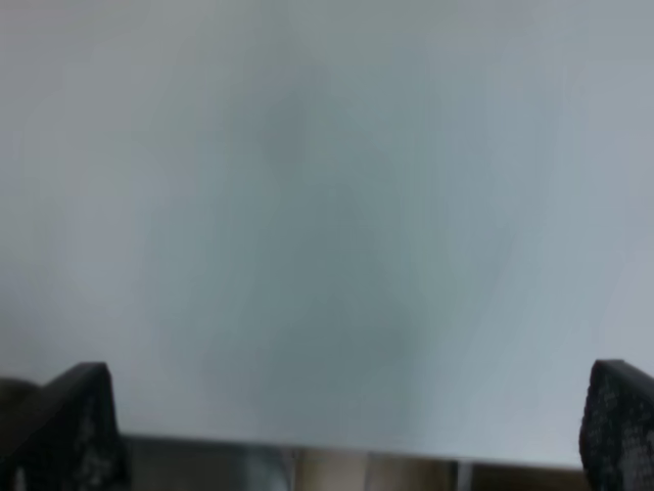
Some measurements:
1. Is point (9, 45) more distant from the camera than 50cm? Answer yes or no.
no
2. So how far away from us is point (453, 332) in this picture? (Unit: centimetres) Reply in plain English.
The camera is separated from point (453, 332) by 33.5cm.
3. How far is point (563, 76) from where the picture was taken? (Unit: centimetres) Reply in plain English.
Point (563, 76) has a depth from the camera of 33.3cm.
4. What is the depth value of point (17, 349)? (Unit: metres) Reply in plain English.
Along the camera's viewing axis, point (17, 349) is 0.338m out.
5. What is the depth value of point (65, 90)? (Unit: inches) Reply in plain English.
The distance from the camera to point (65, 90) is 13.3in.
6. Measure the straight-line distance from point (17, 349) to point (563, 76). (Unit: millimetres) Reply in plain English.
Point (17, 349) and point (563, 76) are 326mm apart.
